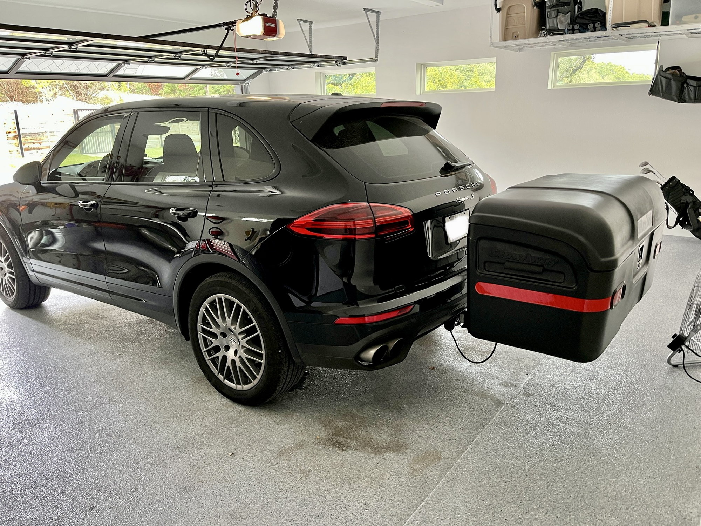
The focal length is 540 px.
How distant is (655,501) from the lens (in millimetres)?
1997

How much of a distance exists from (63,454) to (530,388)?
2.32m

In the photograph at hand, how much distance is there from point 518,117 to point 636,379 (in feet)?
20.5

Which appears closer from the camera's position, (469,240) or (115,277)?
(469,240)

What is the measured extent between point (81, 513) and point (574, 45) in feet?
24.9

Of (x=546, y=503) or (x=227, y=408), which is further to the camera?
(x=227, y=408)

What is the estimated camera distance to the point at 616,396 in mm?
2793

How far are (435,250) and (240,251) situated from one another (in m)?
0.89

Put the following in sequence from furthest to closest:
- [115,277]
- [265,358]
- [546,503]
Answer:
1. [115,277]
2. [265,358]
3. [546,503]

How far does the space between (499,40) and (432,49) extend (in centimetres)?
242

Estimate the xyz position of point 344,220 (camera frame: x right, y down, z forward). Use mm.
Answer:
(-27, -177, 2209)

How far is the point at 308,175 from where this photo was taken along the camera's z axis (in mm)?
2352

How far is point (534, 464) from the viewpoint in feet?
7.33

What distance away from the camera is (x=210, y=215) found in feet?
8.45

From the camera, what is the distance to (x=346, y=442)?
245cm

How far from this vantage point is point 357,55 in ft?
33.5

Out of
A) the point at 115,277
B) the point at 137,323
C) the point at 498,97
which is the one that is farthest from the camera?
the point at 498,97

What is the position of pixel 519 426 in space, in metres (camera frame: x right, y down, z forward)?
(0.80, 0.77, 2.52)

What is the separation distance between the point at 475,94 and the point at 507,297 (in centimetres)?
738

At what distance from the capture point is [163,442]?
2473 millimetres

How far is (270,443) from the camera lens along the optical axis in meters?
2.45

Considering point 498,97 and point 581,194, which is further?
point 498,97

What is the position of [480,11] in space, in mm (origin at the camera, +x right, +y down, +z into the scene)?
(2048, -3977, 8469)
